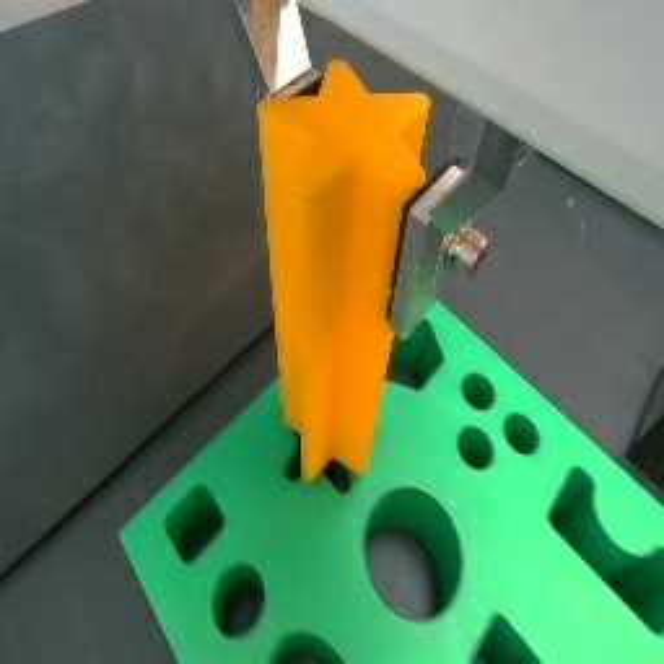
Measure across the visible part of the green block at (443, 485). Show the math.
Physical span ≈ 27.2 cm
Opposite edges: (169, 485), (636, 485)
Apparent span = 636 - 169 = 467 px
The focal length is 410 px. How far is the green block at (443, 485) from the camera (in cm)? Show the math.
Depth = focal length · physical span / apparent span = 410 · 27.2 / 467 = 23.9 cm
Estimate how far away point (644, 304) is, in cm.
37.6
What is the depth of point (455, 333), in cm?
28.8
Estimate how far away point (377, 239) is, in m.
0.131
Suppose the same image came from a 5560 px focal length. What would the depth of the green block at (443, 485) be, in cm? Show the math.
Depth = focal length · physical span / apparent span = 5560 · 27.2 / 467 = 323.8 cm
